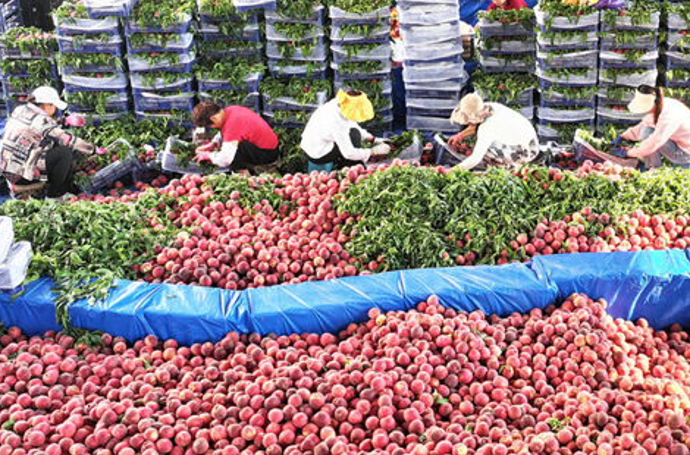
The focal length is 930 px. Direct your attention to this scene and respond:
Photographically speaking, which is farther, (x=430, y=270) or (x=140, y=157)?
(x=140, y=157)

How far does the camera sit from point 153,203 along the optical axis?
678 centimetres

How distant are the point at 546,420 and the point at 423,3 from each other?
17.9 ft

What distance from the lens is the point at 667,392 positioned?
15.3ft

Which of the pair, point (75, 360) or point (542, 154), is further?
point (542, 154)

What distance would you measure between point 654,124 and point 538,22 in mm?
1588

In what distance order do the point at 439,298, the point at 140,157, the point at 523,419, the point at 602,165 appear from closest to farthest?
the point at 523,419 → the point at 439,298 → the point at 602,165 → the point at 140,157

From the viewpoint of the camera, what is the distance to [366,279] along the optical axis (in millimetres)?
5679

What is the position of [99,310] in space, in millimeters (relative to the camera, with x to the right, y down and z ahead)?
(-1426, 483, 5564)

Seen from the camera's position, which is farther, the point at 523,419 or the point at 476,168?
the point at 476,168

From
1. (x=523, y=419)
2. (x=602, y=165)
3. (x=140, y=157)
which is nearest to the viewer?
(x=523, y=419)

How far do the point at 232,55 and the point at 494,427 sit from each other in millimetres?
5995

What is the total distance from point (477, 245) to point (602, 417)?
6.15ft

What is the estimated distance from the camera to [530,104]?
9220mm

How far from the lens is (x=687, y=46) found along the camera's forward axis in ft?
28.9

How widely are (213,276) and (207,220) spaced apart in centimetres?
64

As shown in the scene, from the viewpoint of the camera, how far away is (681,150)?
7928 mm

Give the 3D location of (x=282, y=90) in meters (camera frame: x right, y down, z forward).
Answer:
(-0.61, -1.36, 9.29)

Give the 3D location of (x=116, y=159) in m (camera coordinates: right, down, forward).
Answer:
(-2.07, -0.62, 8.70)

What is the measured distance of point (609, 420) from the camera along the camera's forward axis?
4363mm

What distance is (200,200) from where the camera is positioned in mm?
6766

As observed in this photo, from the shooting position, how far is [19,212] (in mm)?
6352

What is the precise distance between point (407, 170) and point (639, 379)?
2.40 metres
